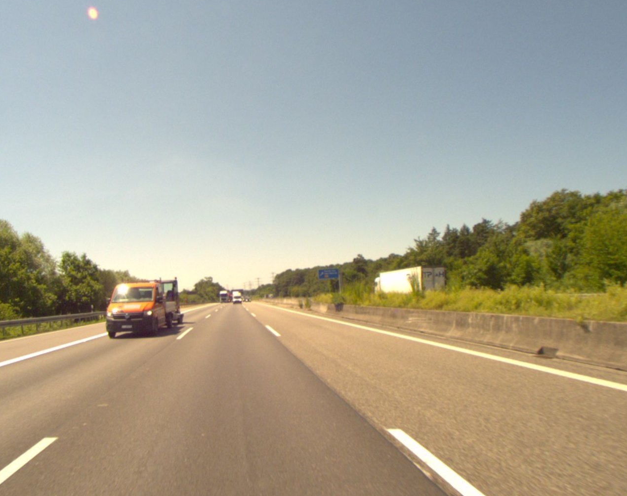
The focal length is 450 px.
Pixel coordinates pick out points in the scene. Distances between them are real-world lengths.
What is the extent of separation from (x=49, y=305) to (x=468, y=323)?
32624 mm

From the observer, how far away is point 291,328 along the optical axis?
21020mm

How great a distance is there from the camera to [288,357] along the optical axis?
11.4m

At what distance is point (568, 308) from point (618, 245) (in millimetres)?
30918

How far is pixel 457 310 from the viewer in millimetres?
15690

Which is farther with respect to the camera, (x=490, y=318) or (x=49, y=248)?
(x=49, y=248)

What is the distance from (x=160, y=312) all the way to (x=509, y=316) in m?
13.0

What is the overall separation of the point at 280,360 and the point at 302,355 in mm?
983

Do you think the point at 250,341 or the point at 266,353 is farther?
the point at 250,341

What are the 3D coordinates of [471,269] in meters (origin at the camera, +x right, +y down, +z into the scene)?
(18.31, 3.05, 59.41)

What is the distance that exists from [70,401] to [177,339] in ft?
33.5

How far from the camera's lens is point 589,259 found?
48138 millimetres

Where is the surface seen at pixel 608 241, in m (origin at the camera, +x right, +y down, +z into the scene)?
(22.22, -0.14, 40.22)

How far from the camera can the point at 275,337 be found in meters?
16.7

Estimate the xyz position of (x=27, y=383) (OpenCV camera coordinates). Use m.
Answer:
(-5.81, 2.71, 7.99)

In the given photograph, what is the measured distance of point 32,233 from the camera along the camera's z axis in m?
42.7

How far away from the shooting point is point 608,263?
40.0 metres

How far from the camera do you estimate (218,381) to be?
8.35 m

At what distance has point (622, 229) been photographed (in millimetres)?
39833

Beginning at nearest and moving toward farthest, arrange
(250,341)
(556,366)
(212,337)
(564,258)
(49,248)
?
1. (556,366)
2. (250,341)
3. (212,337)
4. (49,248)
5. (564,258)

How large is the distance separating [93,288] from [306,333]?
1266 inches

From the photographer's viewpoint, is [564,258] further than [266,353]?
Yes

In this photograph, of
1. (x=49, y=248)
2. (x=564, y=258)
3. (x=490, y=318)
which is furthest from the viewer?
(x=564, y=258)
